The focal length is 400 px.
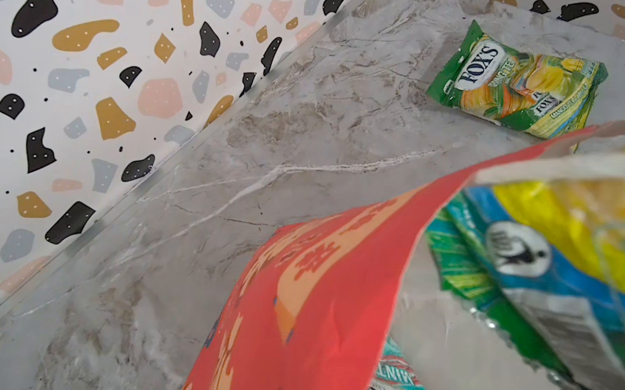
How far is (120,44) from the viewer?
414 mm

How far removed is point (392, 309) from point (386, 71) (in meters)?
0.51

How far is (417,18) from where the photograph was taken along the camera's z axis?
0.61m

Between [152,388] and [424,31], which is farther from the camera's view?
[424,31]

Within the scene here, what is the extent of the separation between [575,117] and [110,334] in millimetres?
521

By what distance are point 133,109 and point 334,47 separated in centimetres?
29.7

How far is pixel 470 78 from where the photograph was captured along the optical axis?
18.93 inches

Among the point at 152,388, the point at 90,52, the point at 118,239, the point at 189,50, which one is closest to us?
the point at 152,388

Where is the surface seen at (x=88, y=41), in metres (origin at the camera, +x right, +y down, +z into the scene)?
(-0.224, -0.143, 0.388)

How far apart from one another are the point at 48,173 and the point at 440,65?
0.49m

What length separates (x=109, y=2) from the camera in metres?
0.39

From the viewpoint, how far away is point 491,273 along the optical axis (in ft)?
0.32

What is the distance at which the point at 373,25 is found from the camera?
0.61 m

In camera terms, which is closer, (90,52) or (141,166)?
(90,52)

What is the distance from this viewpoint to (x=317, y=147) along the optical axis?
489mm

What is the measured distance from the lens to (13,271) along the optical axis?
1.415 ft

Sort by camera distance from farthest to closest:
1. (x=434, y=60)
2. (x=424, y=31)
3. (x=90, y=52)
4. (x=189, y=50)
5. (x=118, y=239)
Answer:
(x=424, y=31), (x=434, y=60), (x=189, y=50), (x=118, y=239), (x=90, y=52)

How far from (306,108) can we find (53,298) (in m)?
0.36

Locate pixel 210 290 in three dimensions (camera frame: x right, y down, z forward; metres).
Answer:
(-0.105, 0.091, 0.399)

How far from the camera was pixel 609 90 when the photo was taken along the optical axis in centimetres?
49.2

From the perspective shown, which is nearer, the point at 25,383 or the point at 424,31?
the point at 25,383

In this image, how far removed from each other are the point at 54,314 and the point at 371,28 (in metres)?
0.54

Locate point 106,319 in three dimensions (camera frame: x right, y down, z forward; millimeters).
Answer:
(-210, 119, 393)
